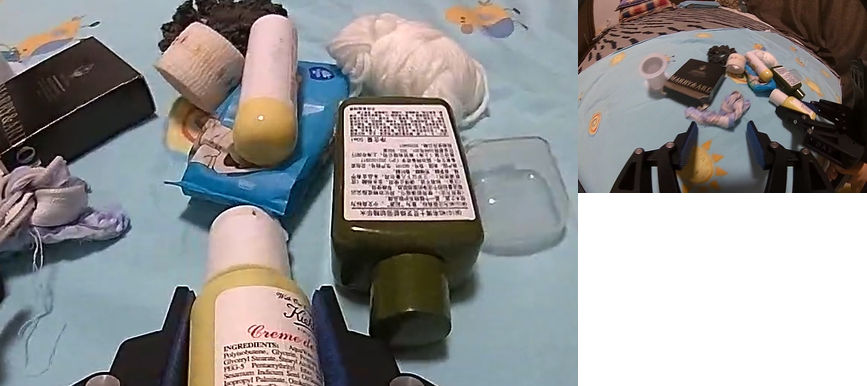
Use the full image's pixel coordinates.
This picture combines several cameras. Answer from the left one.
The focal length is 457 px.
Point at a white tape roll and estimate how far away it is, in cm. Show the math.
Position in the image: (199, 67)
Edges: (179, 93), (226, 39)
Size in the image = sqrt((226 - 179)^2 + (93 - 39)^2) = 72 px
True size: about 2.9 cm
Depth = focal length * true size / size in the image = 457 * 2.9 / 72 = 18.4 cm
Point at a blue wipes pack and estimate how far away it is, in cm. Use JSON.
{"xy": [285, 182], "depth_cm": 14.6}
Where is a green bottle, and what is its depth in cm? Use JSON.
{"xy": [403, 200], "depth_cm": 11.4}
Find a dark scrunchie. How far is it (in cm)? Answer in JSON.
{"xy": [222, 11], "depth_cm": 23.5}
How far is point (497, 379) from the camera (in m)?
0.096
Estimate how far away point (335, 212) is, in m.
0.116
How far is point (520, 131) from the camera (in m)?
0.163
